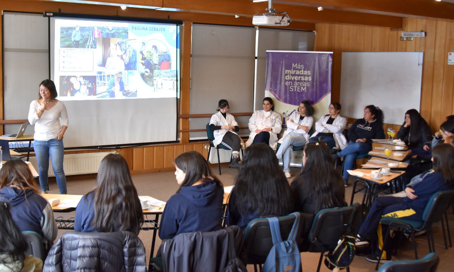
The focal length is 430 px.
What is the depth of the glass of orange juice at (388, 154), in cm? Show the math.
Edge pixels: (391, 150), (387, 163)
True span ≈ 16.2 cm
Apparent span = √((391 − 387)² + (163 − 150)²) = 14 px
Distance = focal length × true span / apparent span = 430 × 16.2 / 14 = 497.6 cm
